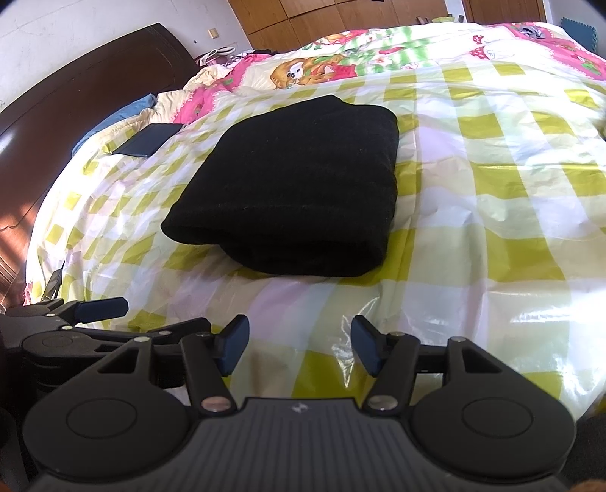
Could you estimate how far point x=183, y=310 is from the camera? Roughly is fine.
Estimated at 10in.

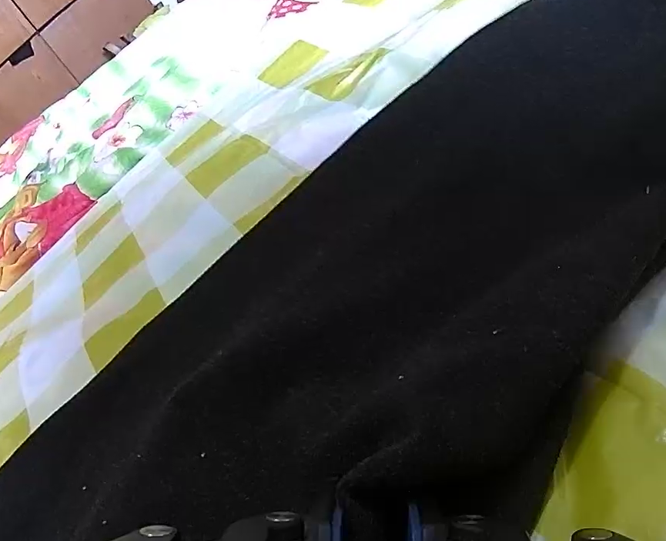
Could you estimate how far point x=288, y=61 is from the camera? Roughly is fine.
Estimated at 20in.

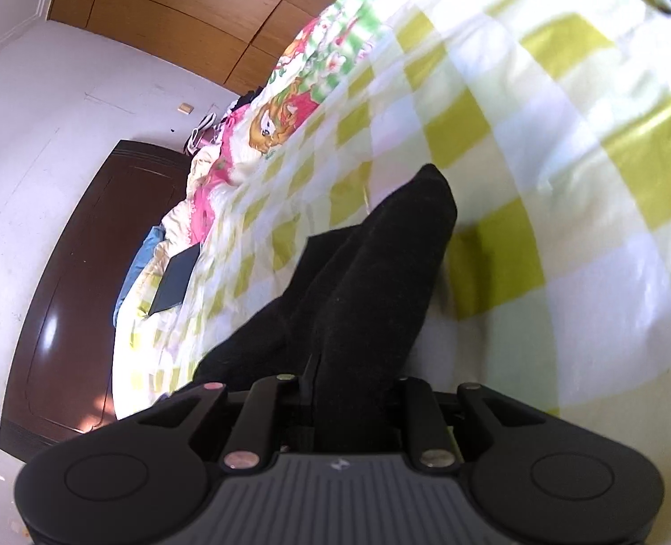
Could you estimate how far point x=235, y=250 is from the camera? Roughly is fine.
Estimated at 21in.

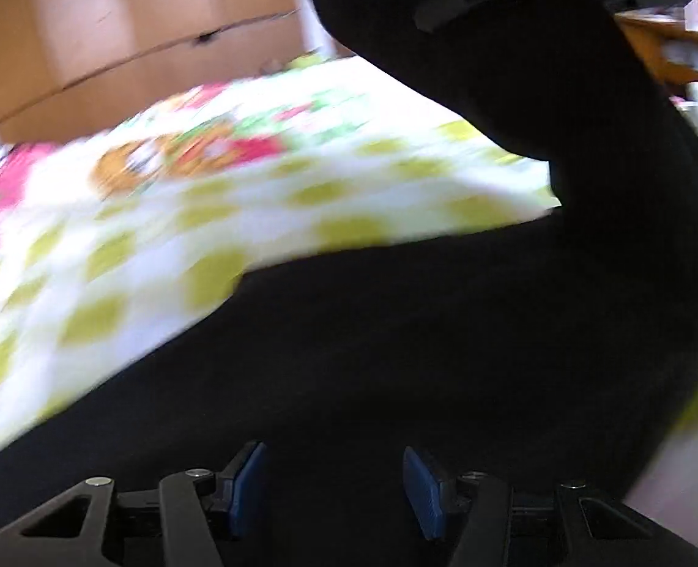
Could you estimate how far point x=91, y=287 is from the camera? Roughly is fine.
Estimated at 15in.

